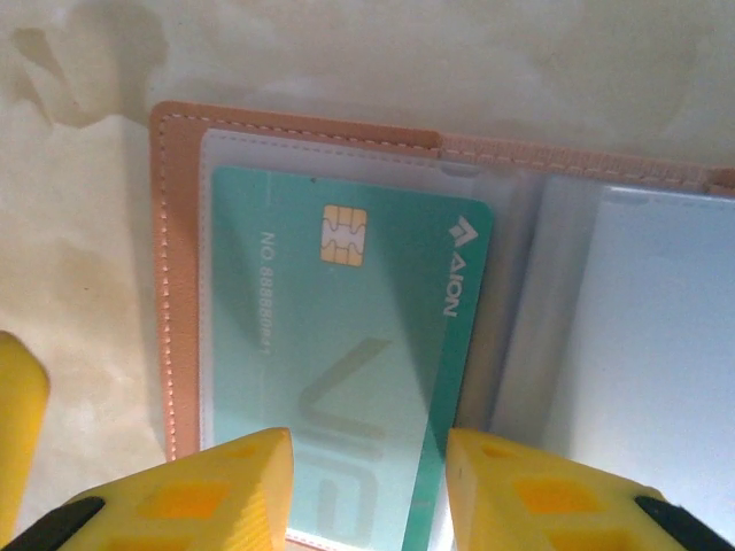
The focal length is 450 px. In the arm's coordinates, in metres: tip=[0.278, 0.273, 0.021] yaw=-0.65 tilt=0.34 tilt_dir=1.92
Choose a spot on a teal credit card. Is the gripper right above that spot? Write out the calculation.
Teal credit card: pixel (340, 292)
Where the gripper would land: (375, 440)
Gap right in the picture ≈ -0.007 m
Gap up in the picture ≈ 0.034 m
Picture right, in the arm's axes = (cos(yaw), sin(yaw)) = (cos(-0.65), sin(-0.65)) = (0.796, -0.605)
Picture up, in the arm's axes = (-sin(yaw), cos(yaw)) = (0.605, 0.796)
Move = gap right · picture right + gap up · picture up = -0.007 · (0.796, -0.605) + 0.034 · (0.605, 0.796) = (0.015, 0.031) m
New position = tip + move = (0.278, 0.273) + (0.015, 0.031) = (0.293, 0.304) m
Length of the move = √(0.015² + 0.031²) = 0.034 m
Lined up (within 0.02 m)? 0.034 ≥ 0.02, so no
